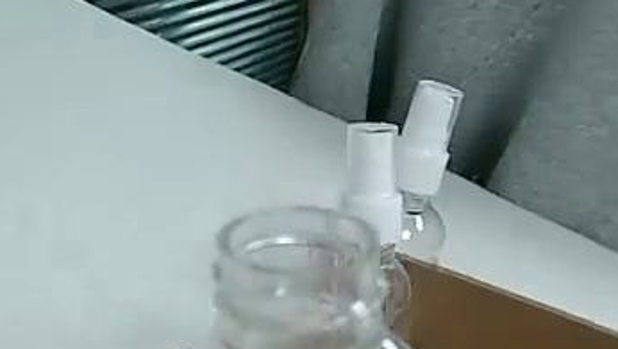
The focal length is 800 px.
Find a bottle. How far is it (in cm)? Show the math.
Position in the image: (422, 151)
Opposite edges: (413, 256), (434, 82)
Size in the image = sqrt((434 - 413)**2 + (256 - 82)**2) = 175 px
Real size ~ 7.3 cm
Depth = focal length * real size / size in the image = 800 * 7.3 / 175 = 33.4 cm
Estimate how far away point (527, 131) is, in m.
0.522
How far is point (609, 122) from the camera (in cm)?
49.0
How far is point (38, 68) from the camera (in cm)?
56.2
